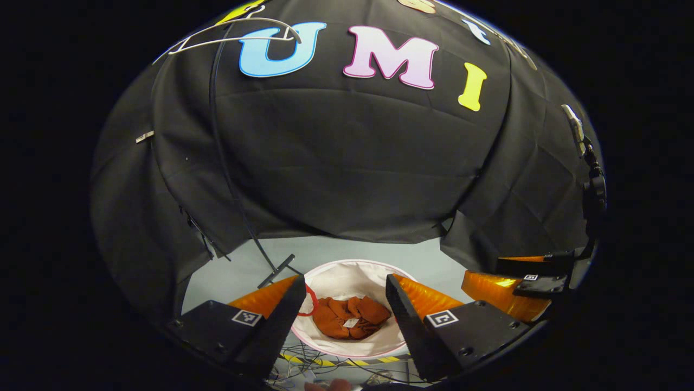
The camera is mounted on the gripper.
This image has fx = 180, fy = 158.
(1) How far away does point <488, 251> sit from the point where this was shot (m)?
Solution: Approximately 0.797m.
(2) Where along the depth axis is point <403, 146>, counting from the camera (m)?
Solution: Depth: 0.638m.
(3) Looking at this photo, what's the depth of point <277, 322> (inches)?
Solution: It's 2.8in away.
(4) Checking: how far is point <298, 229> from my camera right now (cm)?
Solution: It's roughly 100.5cm from the lens.
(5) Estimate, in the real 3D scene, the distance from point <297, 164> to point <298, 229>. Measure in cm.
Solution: Looks like 51.7cm.
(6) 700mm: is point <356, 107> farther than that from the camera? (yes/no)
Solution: no
